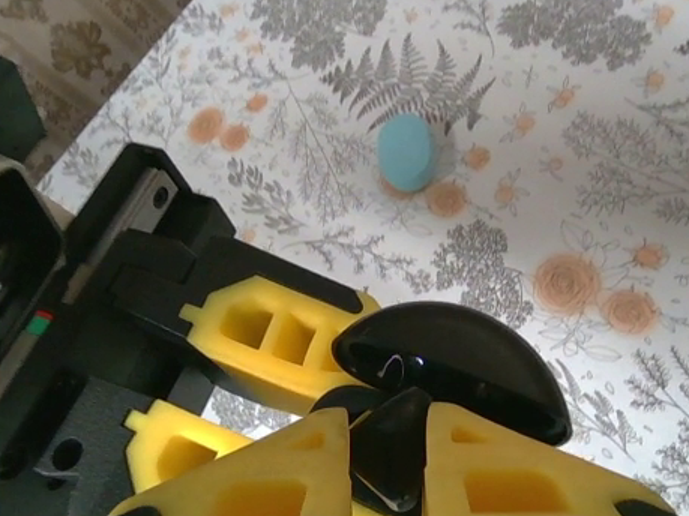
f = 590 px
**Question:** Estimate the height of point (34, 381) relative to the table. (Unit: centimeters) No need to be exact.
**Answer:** about 29 centimeters

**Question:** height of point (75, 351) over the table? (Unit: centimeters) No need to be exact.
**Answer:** about 29 centimeters

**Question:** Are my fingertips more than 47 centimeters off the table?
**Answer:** no

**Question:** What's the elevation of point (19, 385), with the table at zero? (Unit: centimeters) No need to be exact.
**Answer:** about 30 centimeters

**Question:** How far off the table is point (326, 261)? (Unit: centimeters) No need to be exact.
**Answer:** about 0 centimeters

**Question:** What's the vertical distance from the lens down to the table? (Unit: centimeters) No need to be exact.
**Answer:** about 39 centimeters

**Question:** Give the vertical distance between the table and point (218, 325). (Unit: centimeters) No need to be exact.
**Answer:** about 28 centimeters

